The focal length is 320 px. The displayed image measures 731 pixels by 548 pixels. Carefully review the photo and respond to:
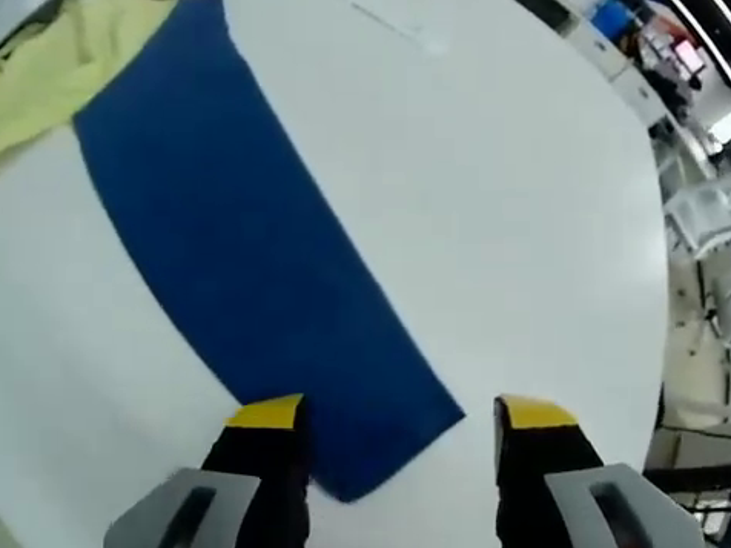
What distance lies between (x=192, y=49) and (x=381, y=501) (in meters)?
0.339

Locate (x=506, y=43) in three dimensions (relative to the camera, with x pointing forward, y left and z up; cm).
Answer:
(38.2, -21.1, 36.3)

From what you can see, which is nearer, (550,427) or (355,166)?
(550,427)

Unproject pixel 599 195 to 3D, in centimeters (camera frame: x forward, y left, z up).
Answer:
(30.8, -27.8, 9.2)

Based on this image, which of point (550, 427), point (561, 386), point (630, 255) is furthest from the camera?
point (630, 255)

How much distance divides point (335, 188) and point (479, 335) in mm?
128

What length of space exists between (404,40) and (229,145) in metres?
0.236

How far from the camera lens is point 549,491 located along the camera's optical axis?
0.052 m

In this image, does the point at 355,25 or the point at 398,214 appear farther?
the point at 355,25

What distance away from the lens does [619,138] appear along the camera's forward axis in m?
0.421

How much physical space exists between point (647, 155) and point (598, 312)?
540 mm

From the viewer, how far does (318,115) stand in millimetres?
210

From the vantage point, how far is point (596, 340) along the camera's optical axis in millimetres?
225

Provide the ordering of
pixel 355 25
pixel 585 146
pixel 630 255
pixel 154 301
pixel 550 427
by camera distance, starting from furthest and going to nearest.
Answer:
pixel 585 146, pixel 630 255, pixel 355 25, pixel 154 301, pixel 550 427

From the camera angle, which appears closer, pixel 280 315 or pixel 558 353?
pixel 280 315

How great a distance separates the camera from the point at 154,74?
6.87 inches

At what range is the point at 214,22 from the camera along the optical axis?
8.21 inches

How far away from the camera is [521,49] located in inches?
15.55

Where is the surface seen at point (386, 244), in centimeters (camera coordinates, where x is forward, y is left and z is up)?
(19.2, -1.2, 1.7)

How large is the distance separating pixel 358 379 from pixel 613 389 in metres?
0.234

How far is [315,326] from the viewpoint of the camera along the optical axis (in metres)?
0.162

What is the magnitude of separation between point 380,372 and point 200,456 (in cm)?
10.3

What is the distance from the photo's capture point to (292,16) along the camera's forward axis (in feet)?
0.807
